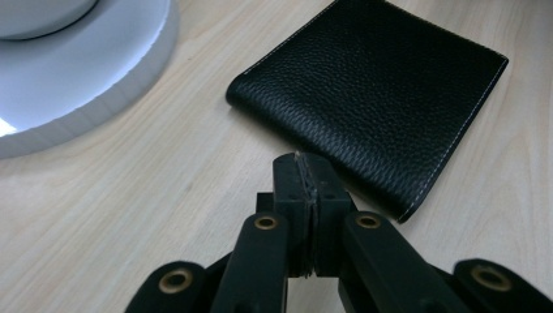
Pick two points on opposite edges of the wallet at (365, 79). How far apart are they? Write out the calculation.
Physical size ≈ 9.8 cm
Edges: (297, 31), (457, 143)
Size in pixels = √((457 - 297)² + (143 - 31)²) = 195 px
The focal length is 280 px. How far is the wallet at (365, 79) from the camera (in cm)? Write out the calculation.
Depth = focal length × physical size / size in pixels = 280 × 9.8 / 195 = 14.1 cm
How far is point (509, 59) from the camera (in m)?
0.16
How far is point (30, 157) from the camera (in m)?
0.14
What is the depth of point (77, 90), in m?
0.14
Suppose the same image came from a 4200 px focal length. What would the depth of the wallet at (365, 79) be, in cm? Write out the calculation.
Depth = focal length × physical size / size in pixels = 4200 × 9.8 / 195 = 211.1 cm
